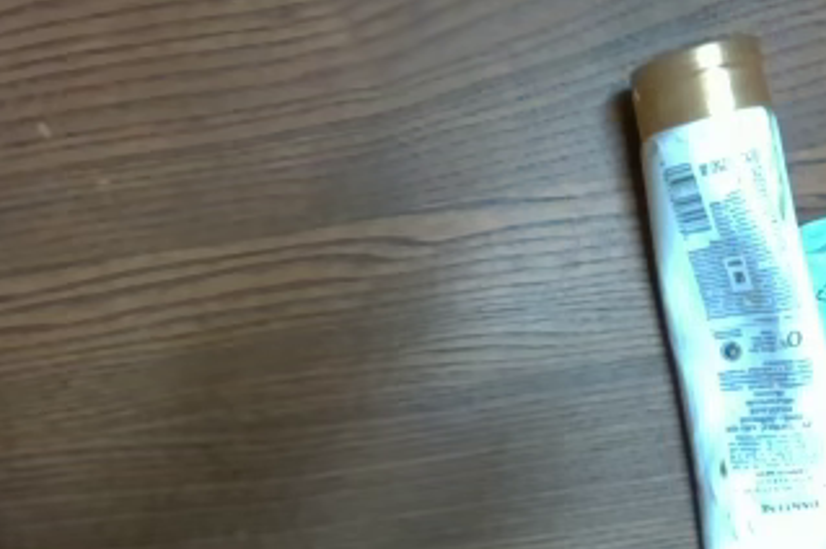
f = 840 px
Operator: Give me the range from the camera to the gold cap at <703, 81>.
Robot: 11.5 inches.
Operator: How long is the gold cap at <703, 81>, measured along its longest visible side?
Robot: 1.8 inches.
Operator: The gold cap at <703, 81>: how wide?
Robot: 0.9 inches.
